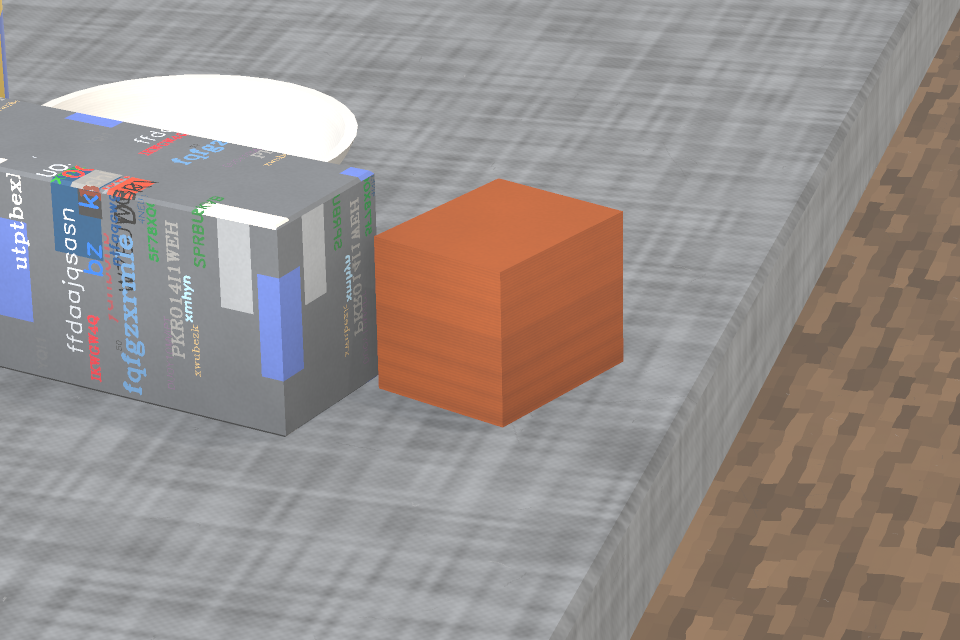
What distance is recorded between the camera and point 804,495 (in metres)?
2.829

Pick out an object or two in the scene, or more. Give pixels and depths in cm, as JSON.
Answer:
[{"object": "block", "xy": [499, 300], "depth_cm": 73.2}]

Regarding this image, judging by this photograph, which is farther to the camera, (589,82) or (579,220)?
(589,82)

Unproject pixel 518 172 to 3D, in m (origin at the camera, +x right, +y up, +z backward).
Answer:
(0.010, 0.037, -0.883)

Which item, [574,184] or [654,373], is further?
[574,184]

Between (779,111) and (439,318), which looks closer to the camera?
(439,318)

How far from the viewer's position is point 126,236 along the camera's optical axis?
74.4 cm

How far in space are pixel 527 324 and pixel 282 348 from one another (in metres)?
0.052

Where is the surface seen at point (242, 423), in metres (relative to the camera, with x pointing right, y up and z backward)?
(-0.050, -0.022, -0.745)

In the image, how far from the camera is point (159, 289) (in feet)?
2.441

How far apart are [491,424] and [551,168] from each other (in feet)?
0.501

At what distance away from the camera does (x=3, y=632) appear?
664 millimetres

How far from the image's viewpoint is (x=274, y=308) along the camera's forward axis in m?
0.729

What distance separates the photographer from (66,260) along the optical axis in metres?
0.755

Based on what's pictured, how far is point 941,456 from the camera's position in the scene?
2891 millimetres

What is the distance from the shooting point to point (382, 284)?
0.752 m

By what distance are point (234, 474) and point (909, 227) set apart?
2.674m
